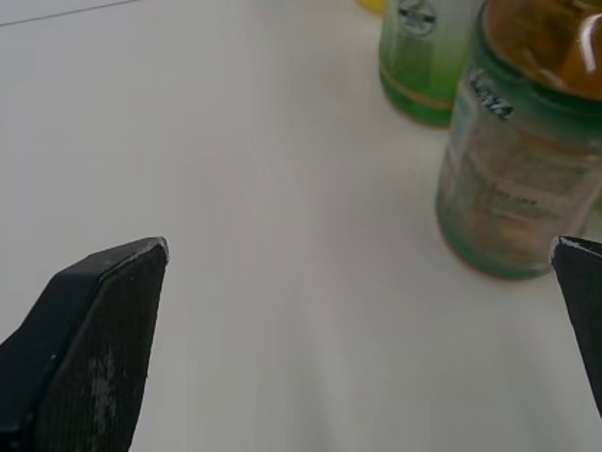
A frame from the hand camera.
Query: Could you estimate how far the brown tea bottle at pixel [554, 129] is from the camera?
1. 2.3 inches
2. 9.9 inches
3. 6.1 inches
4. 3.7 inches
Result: 3. 6.1 inches
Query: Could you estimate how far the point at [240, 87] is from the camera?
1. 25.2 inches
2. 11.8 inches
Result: 2. 11.8 inches
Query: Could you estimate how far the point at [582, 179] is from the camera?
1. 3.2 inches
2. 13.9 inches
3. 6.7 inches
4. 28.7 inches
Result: 3. 6.7 inches
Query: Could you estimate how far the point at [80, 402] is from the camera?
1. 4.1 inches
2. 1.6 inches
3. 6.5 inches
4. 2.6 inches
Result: 4. 2.6 inches
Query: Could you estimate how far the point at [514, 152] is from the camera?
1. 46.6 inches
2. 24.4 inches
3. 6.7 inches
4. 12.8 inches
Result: 3. 6.7 inches
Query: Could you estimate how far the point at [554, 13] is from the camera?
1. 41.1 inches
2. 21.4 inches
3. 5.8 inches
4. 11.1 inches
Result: 3. 5.8 inches
